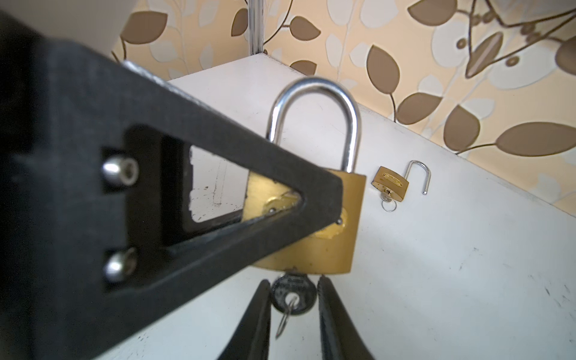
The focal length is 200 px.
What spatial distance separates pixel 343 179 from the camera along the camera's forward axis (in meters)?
0.08

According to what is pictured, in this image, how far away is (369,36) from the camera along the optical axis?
1.599 ft

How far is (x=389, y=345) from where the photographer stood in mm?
221

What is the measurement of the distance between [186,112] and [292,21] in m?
0.68

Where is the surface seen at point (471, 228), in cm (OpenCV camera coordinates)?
(29.5, 8.4, 33.8)

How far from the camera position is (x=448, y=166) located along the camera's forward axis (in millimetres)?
435

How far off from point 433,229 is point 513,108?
30.0 cm

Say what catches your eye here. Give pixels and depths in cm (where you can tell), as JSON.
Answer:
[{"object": "key", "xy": [293, 295], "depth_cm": 8.6}, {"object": "small ring", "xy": [284, 321]}, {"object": "held padlock", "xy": [340, 237], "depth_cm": 7.9}]

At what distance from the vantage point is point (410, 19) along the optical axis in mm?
425

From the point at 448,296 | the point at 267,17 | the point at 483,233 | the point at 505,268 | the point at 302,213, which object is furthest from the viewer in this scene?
the point at 267,17

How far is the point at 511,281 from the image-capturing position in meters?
0.29

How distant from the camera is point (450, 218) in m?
0.34

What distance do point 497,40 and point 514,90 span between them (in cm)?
9.5

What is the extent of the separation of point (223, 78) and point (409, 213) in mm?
516

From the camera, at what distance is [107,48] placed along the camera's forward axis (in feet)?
0.26

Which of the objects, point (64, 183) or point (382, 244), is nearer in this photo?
point (64, 183)

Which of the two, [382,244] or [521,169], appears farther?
[521,169]

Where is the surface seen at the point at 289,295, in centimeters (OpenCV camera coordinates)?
(-0.2, 4.9, 8.6)
